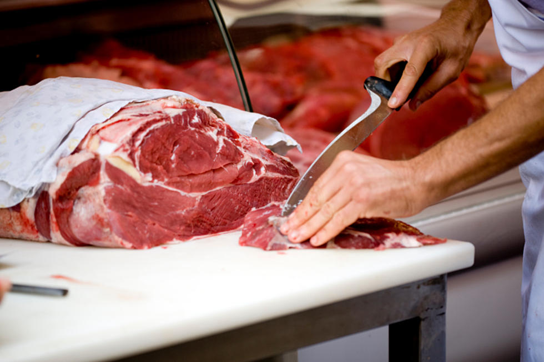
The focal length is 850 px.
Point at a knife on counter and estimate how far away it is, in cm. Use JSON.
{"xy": [351, 133], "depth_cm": 110.6}
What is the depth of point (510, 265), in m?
1.617
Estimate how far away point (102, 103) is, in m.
1.152
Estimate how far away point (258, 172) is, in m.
1.183
